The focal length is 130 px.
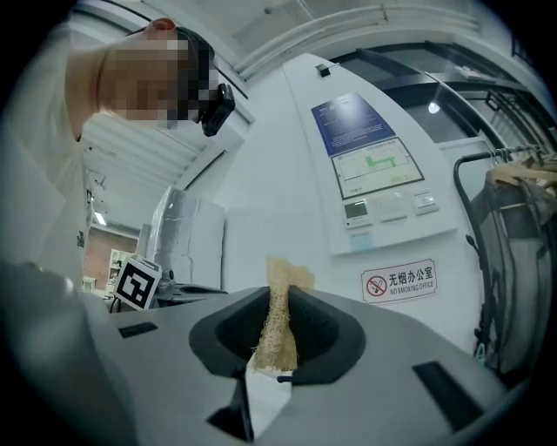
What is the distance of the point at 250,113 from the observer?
980 millimetres

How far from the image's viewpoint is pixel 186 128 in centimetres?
100.3

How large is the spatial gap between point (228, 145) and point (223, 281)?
1104 mm

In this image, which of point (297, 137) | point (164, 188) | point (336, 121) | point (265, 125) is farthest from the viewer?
point (164, 188)

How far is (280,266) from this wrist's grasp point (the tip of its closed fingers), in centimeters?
1.9

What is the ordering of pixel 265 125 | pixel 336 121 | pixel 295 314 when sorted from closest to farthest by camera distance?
pixel 295 314, pixel 336 121, pixel 265 125

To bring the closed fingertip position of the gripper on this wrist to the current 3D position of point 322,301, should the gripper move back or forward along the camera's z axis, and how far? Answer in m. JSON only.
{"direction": "back", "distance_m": 0.029}

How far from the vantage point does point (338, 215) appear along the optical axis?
0.418 metres

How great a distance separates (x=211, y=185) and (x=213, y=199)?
20.2 cm

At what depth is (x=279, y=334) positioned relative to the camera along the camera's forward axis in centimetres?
9.5

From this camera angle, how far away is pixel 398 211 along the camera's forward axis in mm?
310

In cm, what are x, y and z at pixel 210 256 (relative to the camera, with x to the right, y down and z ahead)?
(-37.3, 17.9, 64.4)

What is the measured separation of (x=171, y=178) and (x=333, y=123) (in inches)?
87.12

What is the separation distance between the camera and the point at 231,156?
1.054 metres

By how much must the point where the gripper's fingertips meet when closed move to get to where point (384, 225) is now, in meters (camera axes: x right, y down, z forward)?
(0.314, -0.047, 0.221)

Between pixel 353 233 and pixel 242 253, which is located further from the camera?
pixel 242 253

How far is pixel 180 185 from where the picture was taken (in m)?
1.646

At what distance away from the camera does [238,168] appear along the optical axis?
2.984 feet

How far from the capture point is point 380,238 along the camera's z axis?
1.069 ft

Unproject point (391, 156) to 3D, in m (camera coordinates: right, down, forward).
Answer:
(0.389, -0.234, 0.349)

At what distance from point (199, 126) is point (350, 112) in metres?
1.084

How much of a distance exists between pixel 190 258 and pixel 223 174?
754mm

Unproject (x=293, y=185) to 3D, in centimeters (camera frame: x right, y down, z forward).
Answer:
(6.4, -17.3, 59.7)

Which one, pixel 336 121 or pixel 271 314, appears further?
pixel 336 121

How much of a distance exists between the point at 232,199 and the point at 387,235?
83.2 centimetres

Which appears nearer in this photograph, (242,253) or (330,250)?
(330,250)

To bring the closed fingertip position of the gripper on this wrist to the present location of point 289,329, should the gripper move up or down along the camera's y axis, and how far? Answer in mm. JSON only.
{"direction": "down", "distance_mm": 42}
